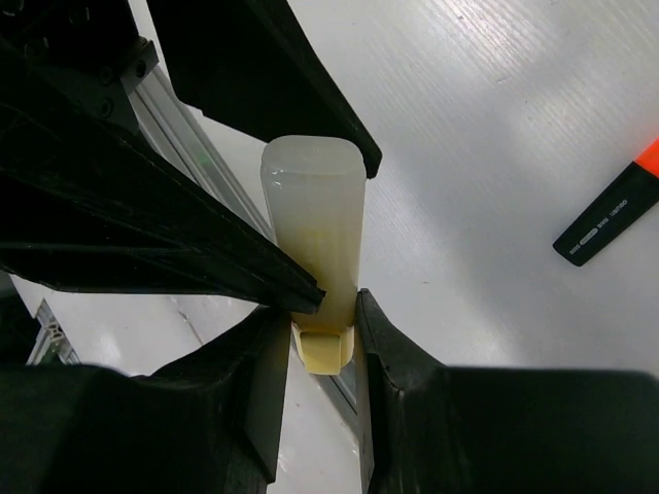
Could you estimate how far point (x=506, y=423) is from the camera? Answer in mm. 31 millimeters.
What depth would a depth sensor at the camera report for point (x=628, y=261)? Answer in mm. 270 millimeters.
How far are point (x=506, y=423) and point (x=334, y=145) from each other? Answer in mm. 67 millimeters.
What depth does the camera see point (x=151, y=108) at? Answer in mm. 503 millimeters.
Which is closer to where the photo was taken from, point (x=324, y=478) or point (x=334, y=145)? Point (x=334, y=145).
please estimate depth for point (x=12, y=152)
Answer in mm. 62 millimeters.
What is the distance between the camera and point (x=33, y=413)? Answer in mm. 31 millimeters.
